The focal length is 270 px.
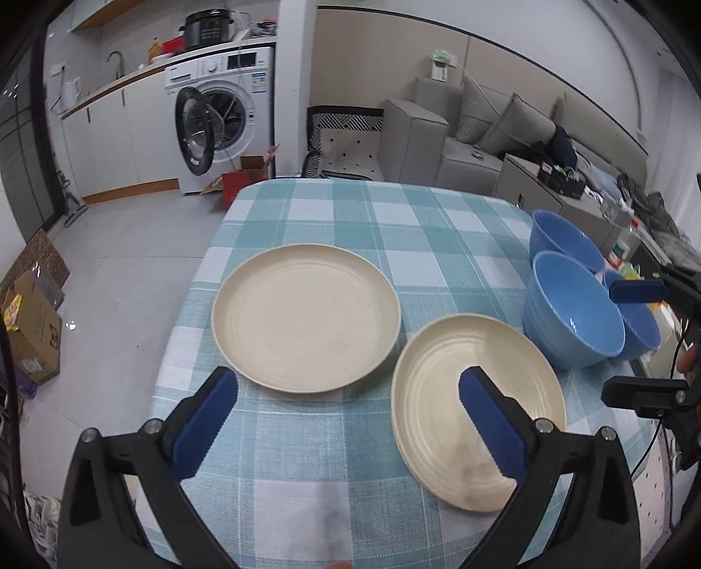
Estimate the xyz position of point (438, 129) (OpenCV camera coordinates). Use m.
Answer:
(0.397, -0.711, 0.987)

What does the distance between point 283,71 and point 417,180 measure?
0.88 meters

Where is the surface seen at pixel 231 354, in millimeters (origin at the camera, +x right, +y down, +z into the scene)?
(-110, 60, 230)

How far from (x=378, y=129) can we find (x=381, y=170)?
347 millimetres

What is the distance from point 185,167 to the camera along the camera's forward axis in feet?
4.11

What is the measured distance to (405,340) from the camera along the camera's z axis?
0.28 m

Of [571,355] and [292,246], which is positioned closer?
[571,355]

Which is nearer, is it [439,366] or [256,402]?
[256,402]

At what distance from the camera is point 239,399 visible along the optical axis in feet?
0.71

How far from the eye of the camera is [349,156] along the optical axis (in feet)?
5.91

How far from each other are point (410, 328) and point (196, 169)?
1327 millimetres

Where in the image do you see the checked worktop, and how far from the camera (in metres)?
(306,210), 0.450 metres

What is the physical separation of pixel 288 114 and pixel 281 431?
1411 millimetres

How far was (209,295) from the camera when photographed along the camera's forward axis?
298mm

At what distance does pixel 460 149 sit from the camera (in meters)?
1.25

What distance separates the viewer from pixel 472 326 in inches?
10.42

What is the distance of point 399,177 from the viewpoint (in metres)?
1.20

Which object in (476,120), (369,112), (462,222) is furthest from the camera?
(369,112)
